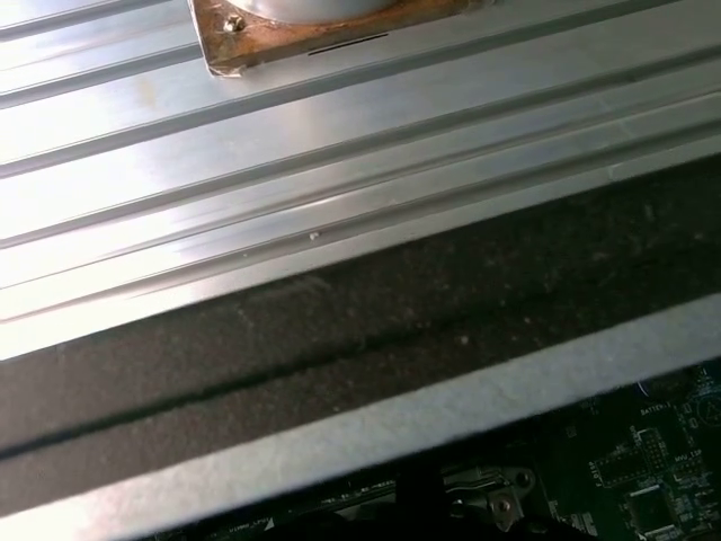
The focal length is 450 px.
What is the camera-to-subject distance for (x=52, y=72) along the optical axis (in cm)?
23.6

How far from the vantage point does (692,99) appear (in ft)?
0.76

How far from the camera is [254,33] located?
0.23 metres

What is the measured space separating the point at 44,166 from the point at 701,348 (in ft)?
0.90

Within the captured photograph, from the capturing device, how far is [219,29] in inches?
9.13

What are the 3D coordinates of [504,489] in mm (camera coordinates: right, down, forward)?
(56, 84, 174)

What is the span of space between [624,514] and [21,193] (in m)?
0.31

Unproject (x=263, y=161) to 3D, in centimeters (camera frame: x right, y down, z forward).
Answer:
(-5.0, -5.8, 22.8)

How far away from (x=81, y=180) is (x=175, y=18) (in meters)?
0.10

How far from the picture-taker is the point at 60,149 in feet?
0.75

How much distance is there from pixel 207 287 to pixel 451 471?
138 mm

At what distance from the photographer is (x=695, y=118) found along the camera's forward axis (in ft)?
0.76

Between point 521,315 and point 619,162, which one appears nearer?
point 521,315

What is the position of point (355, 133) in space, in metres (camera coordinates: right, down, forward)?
(-0.003, -0.073, 0.231)

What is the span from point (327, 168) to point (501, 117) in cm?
9.5

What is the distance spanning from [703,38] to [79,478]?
1.058ft

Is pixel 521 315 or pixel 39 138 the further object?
pixel 39 138

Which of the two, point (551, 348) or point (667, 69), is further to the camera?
point (667, 69)

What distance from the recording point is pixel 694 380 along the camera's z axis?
0.18 meters

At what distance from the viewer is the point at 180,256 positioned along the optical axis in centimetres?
22.0

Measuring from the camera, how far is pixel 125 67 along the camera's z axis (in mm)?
237
